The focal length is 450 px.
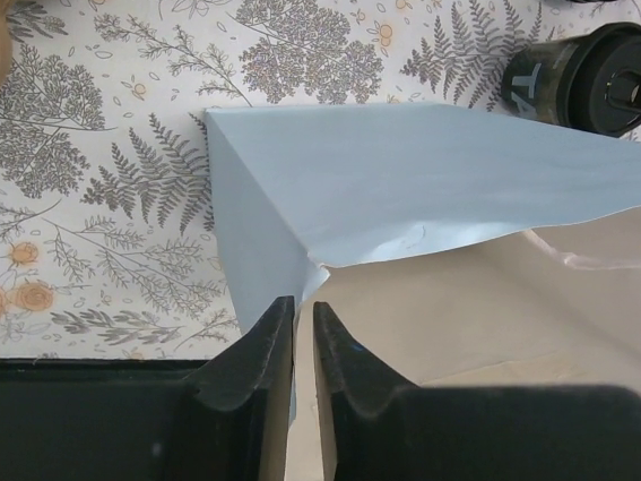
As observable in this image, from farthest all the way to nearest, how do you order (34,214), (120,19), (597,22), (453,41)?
(597,22)
(453,41)
(34,214)
(120,19)

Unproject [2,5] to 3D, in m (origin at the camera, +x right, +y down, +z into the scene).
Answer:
(-0.181, -0.134, 0.249)

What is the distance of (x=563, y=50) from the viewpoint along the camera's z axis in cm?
34.5

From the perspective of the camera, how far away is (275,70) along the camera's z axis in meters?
0.36

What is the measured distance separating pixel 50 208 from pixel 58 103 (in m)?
0.08

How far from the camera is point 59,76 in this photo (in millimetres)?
313

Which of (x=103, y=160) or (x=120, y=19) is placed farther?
(x=103, y=160)

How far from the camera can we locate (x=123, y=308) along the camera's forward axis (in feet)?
1.27

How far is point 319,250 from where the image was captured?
14.2 cm

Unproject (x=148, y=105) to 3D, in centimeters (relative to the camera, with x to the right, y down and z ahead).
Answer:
(-13.2, -10.3, 33.8)

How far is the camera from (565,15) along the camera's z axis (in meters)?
0.42

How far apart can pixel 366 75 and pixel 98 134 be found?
0.22 m

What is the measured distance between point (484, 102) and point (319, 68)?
16.7cm

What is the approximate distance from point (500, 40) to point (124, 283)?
40.0 cm

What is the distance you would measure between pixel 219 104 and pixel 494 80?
25.5 cm

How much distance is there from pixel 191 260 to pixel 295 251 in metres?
0.26

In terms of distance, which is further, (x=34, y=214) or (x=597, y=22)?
(x=597, y=22)

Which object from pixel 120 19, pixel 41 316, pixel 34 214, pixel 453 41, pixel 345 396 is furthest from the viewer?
pixel 453 41

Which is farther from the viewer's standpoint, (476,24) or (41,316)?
(476,24)

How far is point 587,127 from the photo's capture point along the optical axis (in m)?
0.34

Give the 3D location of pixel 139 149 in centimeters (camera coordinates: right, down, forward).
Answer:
(-14.3, -7.1, 34.6)

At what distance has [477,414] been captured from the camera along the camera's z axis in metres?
0.03

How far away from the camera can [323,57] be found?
1.199ft
